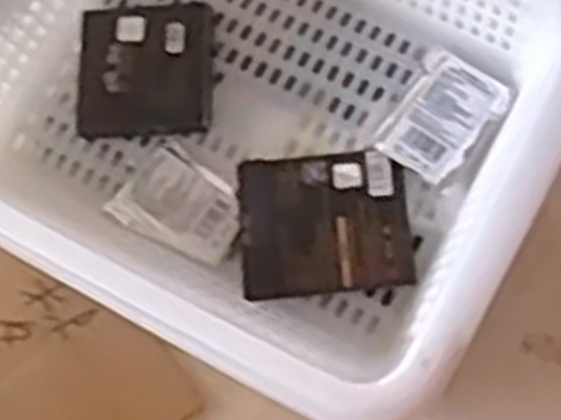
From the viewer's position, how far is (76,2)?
2.443ft

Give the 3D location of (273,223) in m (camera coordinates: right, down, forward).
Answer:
(-0.004, 0.008, 0.680)

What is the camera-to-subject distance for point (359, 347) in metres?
0.674

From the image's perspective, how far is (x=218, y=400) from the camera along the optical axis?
72.9 cm

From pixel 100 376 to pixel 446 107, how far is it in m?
0.269

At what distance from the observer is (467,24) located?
689 mm

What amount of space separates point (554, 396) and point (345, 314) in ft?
0.491

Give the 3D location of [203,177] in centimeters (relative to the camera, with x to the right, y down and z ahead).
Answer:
(-4.5, -2.0, 70.3)

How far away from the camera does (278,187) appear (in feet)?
2.269

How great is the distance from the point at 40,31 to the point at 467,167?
277 millimetres

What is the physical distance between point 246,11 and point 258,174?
108mm

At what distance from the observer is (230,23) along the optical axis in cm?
72.9

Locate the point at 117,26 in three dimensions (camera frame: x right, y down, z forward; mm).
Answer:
(-100, -113, 726)

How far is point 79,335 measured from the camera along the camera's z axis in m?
0.754

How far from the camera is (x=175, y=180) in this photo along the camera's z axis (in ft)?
2.313

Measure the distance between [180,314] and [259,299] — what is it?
0.086 meters

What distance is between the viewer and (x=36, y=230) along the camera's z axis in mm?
615

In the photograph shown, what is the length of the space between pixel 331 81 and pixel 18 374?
26.5 centimetres
